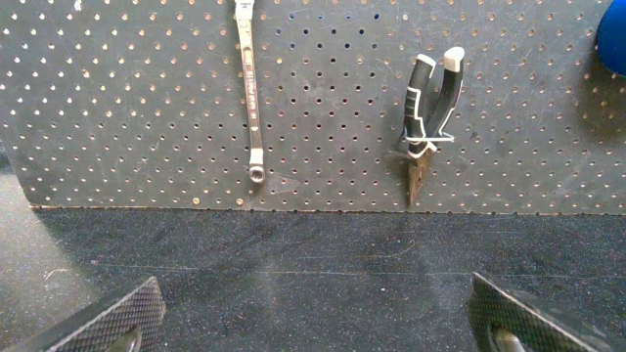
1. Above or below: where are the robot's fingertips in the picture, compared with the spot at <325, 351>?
above
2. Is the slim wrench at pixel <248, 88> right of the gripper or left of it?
left
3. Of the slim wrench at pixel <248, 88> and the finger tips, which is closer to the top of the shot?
the slim wrench at pixel <248, 88>
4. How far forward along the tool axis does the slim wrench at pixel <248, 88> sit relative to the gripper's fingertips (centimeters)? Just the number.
23.8
